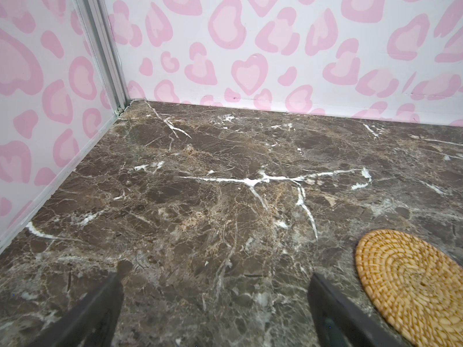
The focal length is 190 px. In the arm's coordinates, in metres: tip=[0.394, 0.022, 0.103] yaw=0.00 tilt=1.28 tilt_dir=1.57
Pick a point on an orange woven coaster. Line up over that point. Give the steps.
Orange woven coaster: at (422, 292)
Going straight down, the gripper lands at: (209, 330)
Gap right in the image ≈ 0.194 m
Gap up in the image ≈ 0.024 m
Image right, in the arm's axes = (cos(yaw), sin(yaw)) = (cos(0.00), sin(0.00)) = (1.000, 0.000)
Image up, in the arm's axes = (-sin(yaw), cos(yaw)) = (0.000, 1.000)
Move = gap right * image right + gap up * image up = 0.194 * (1.000, 0.000) + 0.024 * (0.000, 1.000) = (0.194, 0.024) m
Target = tip + move = (0.394, 0.022) + (0.194, 0.024) = (0.588, 0.046) m
Distance to move = sqrt(0.194^2 + 0.024^2) = 0.195 m
Lined up before moving (within 0.02 m)? 0.195 >= 0.02, so no
